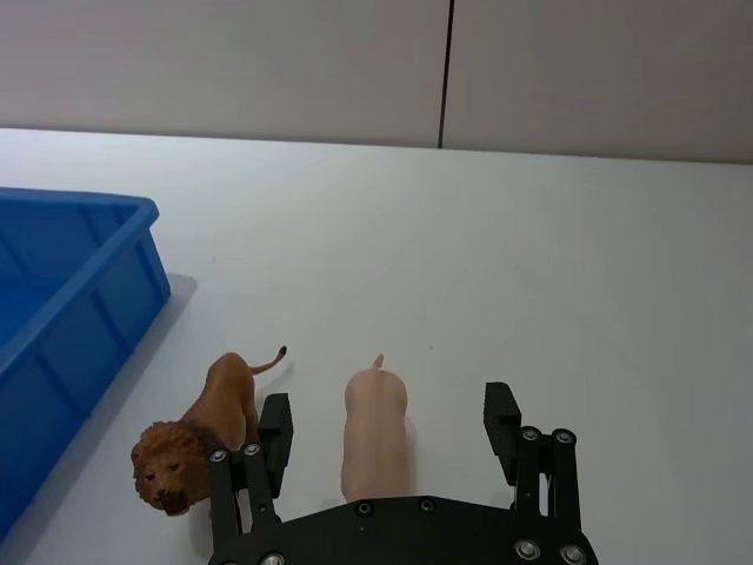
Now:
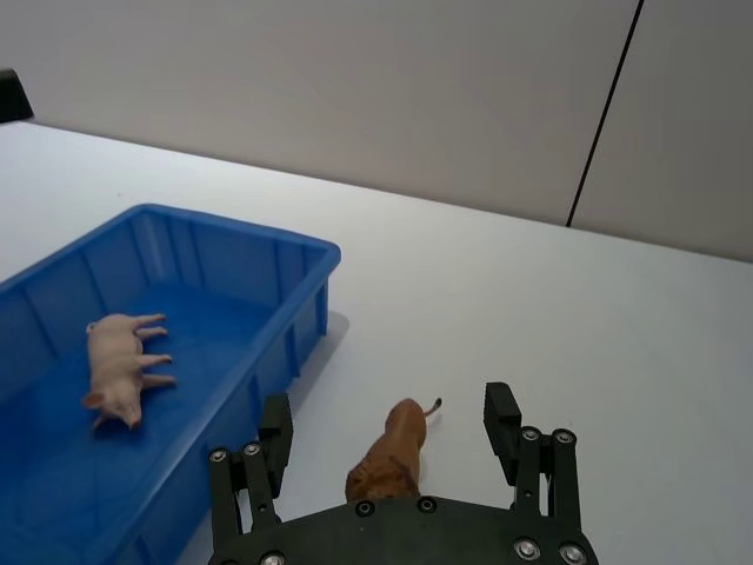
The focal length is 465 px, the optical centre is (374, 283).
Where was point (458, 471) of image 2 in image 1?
[310, 419]
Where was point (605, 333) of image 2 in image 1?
[470, 249]
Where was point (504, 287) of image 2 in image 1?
[367, 219]
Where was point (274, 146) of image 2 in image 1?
[110, 104]
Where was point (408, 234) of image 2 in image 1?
[267, 180]
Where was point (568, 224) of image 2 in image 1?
[439, 145]
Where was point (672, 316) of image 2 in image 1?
[537, 221]
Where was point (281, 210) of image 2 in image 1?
[123, 174]
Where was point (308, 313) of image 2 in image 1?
[128, 280]
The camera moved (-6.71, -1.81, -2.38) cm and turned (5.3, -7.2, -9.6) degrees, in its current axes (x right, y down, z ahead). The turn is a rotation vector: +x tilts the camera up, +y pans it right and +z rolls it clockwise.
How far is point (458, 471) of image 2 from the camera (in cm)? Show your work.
In image 1: (310, 419)
Lens distortion: small
Without the rotation = (310, 419) rotated by (-5.3, 7.2, 9.6) degrees = (342, 457)
Disparity in x = 342 - 458 = -116 px
Pixels from centre = 342 - 374 = -32 px
Depth = (focal length * move right - pixels from centre * move ahead) / disparity = (465 * (-6.71) - (-32) * (-2.38)) / (-116) = (-3120.15 - 76.16) / (-116) = -3196.31 / (-116) = 27.6 cm
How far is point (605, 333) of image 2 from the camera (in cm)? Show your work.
In image 1: (470, 249)
Lens distortion: small
Without the rotation = (470, 249) rotated by (-5.3, 7.2, 9.6) degrees = (533, 314)
Disparity in x = 533 - 605 = -72 px
Pixels from centre = 533 - 374 = 159 px
Depth = (focal length * move right - pixels from centre * move ahead) / disparity = (465 * (-6.71) - 159 * (-2.38)) / (-72) = (-3120.15 - (-378.42)) / (-72) = -2741.73 / (-72) = 38.1 cm
